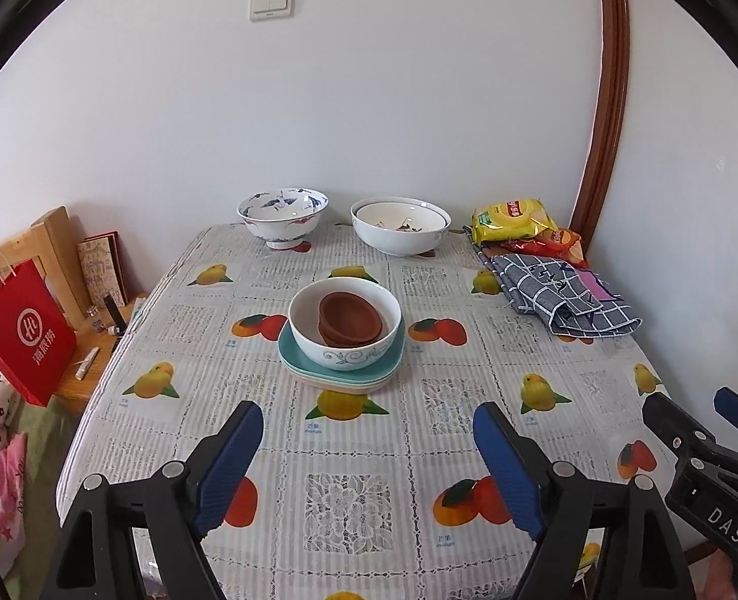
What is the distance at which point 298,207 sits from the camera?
2.109 feet

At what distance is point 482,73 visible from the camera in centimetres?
51.9

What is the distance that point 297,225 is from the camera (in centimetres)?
53.2

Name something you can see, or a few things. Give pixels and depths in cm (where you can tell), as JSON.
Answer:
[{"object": "bigger white bowl", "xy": [398, 225]}, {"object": "blue-patterned bowl", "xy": [283, 213]}, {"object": "folded checked cloth", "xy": [561, 294]}, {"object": "worktop", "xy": [180, 324], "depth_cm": 40.3}, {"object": "red bag", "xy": [23, 332]}]

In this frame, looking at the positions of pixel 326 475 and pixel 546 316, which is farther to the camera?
pixel 546 316

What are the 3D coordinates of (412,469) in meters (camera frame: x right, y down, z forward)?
(0.042, 0.161, 0.267)

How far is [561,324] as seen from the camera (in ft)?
1.38

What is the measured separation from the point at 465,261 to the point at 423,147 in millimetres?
273

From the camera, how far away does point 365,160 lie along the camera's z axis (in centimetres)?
63.5

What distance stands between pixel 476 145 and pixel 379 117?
0.23 m

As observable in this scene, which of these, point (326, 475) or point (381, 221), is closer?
point (326, 475)

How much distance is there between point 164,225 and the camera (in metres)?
0.66

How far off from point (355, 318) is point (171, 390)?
0.793 feet

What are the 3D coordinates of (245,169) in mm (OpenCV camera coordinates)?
(-273, -295, 619)

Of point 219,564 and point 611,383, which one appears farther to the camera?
point 611,383

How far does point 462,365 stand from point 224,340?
0.32 meters

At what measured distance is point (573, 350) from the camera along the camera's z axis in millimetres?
405

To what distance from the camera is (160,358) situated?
0.35 metres
